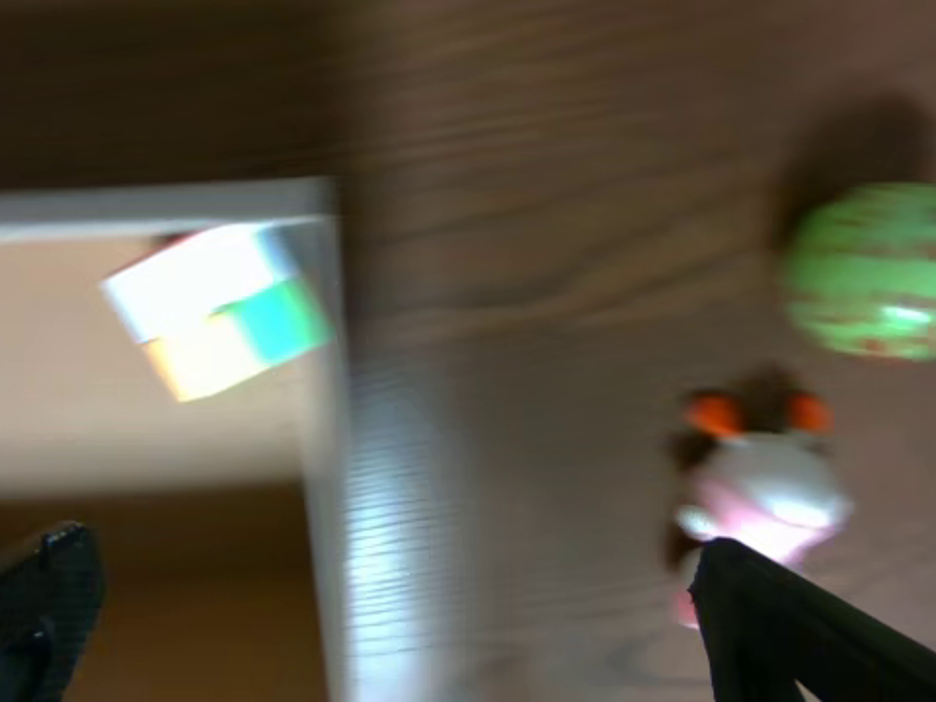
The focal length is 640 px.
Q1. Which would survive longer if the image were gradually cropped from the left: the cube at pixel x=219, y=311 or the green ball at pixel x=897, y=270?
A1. the green ball

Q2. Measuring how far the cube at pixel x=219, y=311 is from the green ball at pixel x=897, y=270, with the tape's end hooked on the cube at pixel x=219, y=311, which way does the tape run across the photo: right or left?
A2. right

